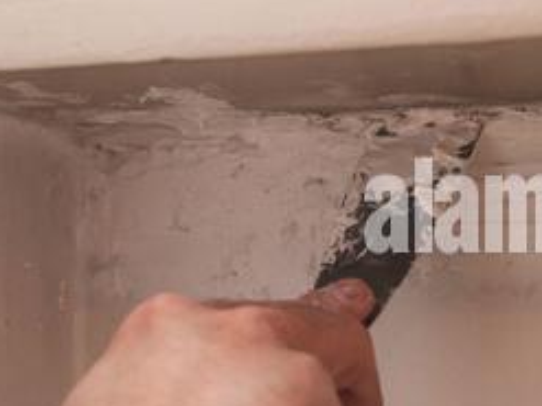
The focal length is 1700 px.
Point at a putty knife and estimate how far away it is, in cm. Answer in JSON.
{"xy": [358, 209], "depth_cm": 56.9}
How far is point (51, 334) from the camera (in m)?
0.58
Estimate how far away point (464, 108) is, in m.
0.55
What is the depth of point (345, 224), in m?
0.57
